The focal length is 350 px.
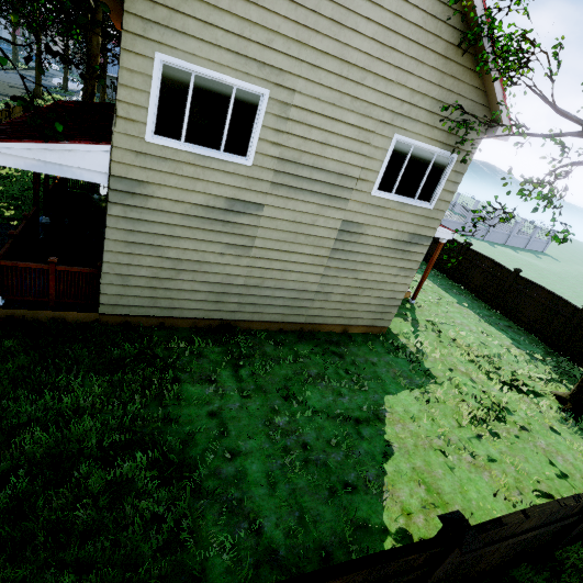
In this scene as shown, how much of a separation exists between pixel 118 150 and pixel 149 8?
223 centimetres

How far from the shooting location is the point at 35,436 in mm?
5007

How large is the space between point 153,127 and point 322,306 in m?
5.86

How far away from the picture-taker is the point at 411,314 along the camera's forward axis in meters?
13.1

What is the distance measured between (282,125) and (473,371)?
8.79m

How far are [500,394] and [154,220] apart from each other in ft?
32.9

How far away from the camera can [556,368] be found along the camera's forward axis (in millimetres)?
12494

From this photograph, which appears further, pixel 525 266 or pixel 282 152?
pixel 525 266

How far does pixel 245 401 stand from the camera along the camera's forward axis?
6966 mm

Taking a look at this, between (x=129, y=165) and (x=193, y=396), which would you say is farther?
(x=193, y=396)

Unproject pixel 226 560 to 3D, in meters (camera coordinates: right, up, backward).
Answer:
(-0.83, -3.40, -4.58)

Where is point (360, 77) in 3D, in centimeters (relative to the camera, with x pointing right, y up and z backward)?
(135, 420, -676)

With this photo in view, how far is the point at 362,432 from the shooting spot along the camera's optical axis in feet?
23.7

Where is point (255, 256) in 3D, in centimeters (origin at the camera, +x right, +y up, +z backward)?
(-84, 81, -802)

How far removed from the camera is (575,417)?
10112 millimetres

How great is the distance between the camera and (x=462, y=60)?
732 cm

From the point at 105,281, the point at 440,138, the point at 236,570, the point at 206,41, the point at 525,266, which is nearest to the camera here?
the point at 236,570

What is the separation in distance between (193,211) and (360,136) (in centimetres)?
386

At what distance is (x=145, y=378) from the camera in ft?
21.7

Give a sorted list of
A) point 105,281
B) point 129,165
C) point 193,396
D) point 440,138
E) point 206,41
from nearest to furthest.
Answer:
1. point 206,41
2. point 129,165
3. point 193,396
4. point 105,281
5. point 440,138

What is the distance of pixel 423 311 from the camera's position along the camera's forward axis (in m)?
13.7

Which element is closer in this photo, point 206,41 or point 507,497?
point 206,41

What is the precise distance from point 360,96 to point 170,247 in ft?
16.2
